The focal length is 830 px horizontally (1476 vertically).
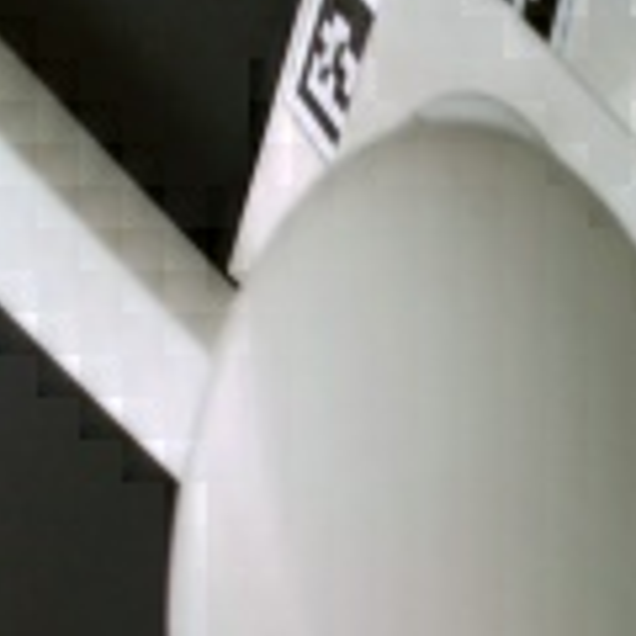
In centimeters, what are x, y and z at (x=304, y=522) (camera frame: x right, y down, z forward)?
(-0.1, 1.1, 8.1)

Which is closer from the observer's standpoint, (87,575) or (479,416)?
(479,416)

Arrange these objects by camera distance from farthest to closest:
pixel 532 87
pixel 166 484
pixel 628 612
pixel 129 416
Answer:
pixel 166 484 → pixel 129 416 → pixel 532 87 → pixel 628 612

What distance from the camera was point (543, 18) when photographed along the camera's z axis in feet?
0.62

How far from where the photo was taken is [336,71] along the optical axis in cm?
19.8

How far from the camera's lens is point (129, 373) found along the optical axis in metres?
0.20

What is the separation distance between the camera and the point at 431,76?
0.15 m

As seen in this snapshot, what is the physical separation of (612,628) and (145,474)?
0.583 feet

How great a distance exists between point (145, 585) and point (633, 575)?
186 mm

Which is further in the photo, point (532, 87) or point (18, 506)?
point (18, 506)

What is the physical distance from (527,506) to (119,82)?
16.3 cm

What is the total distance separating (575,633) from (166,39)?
162 millimetres

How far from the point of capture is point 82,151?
0.21 metres

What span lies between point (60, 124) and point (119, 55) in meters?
0.02

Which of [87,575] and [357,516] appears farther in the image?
[87,575]

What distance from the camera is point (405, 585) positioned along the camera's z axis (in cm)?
7.9

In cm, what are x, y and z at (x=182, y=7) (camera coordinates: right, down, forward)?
(-3.3, -4.3, 21.5)

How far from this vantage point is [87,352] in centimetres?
19.8

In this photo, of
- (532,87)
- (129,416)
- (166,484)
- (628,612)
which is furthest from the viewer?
(166,484)

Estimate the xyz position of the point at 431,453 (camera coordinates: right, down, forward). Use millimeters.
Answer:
(11, 7, 80)

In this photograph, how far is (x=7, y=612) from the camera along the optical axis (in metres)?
0.25

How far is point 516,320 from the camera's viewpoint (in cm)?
8.1

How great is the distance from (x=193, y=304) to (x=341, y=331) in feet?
0.40
